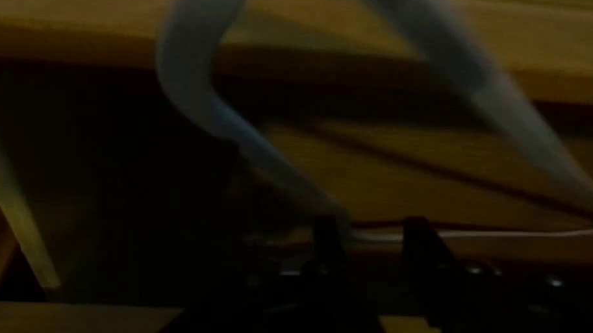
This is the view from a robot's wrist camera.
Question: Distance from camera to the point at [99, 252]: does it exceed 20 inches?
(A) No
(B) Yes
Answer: A

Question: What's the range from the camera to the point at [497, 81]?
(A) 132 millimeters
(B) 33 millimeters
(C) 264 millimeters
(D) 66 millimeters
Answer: A

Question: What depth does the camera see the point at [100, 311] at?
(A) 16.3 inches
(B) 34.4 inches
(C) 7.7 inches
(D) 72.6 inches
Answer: C

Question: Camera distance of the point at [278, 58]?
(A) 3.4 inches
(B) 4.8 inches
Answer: B

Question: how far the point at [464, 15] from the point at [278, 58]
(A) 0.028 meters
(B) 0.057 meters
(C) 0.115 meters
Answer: B

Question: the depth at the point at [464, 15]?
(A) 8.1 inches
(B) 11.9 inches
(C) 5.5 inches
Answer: C

